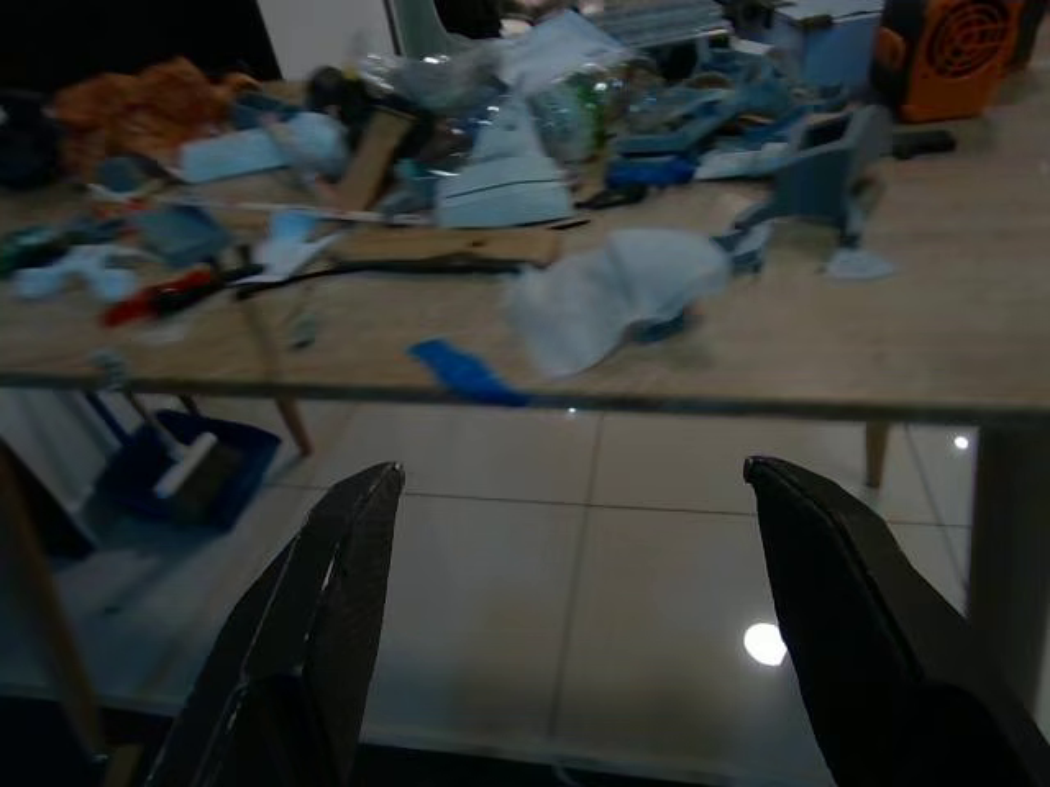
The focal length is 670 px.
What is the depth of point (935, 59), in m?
0.441
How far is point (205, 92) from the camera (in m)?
0.634
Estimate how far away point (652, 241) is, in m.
0.317
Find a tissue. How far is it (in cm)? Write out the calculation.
Position in the image: (617, 289)
Edge pixels: (521, 339), (706, 236)
Apparent size = √((706 - 521)² + (339 - 236)²) = 212 px
Physical size ≈ 9.9 cm
Depth = focal length · physical size / apparent size = 670 · 9.9 / 212 = 31.3 cm
